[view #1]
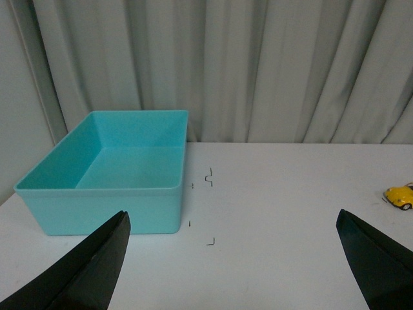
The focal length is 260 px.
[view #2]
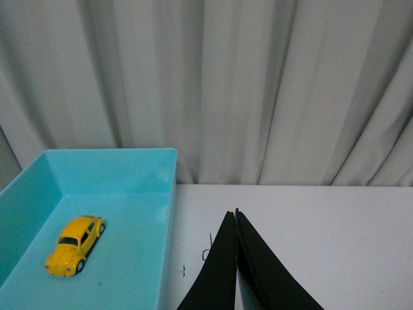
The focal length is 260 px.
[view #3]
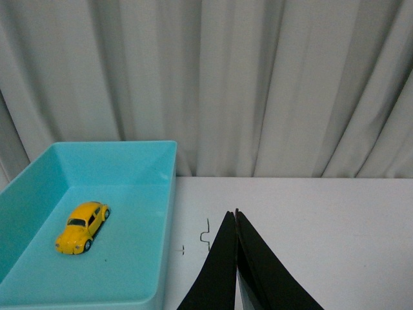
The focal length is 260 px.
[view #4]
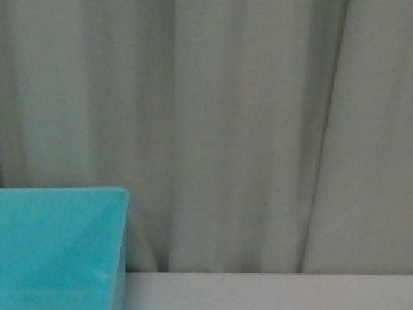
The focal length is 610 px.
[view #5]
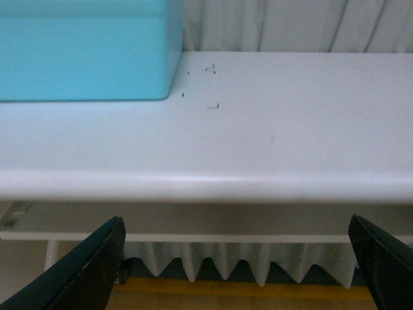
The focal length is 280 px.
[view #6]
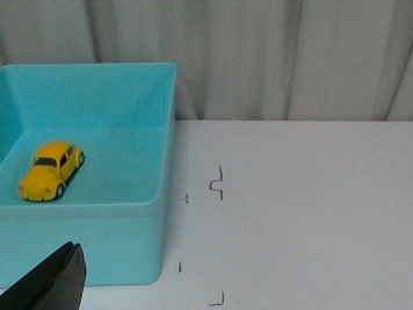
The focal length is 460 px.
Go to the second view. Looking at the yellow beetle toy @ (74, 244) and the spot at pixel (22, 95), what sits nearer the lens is the yellow beetle toy @ (74, 244).
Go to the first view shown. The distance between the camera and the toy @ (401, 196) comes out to 478 mm.
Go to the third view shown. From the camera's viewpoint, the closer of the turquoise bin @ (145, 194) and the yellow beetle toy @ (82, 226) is the yellow beetle toy.
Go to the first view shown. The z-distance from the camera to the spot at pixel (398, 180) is 575 mm.
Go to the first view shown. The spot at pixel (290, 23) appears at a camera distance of 503 mm.
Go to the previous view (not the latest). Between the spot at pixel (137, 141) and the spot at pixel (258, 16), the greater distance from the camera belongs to the spot at pixel (258, 16).
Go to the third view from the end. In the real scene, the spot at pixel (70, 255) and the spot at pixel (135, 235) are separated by 70 mm, point to point.
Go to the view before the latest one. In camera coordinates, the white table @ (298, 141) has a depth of 297 mm.
